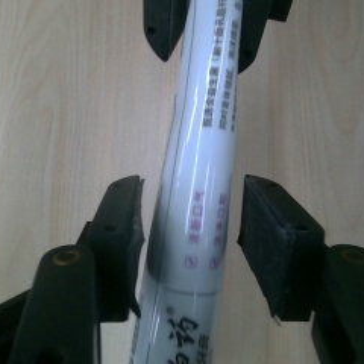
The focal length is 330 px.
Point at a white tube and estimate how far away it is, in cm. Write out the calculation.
Position in the image: (196, 188)
Opposite edges: (160, 178), (230, 187)
Apparent span = √((230 − 160)² + (187 − 178)²) = 71 px
Physical span ≈ 1.6 cm
Distance = focal length × physical span / apparent span = 330 × 1.6 / 71 = 7.4 cm
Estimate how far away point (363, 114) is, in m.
0.157
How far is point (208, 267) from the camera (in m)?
0.075
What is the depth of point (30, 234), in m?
0.187
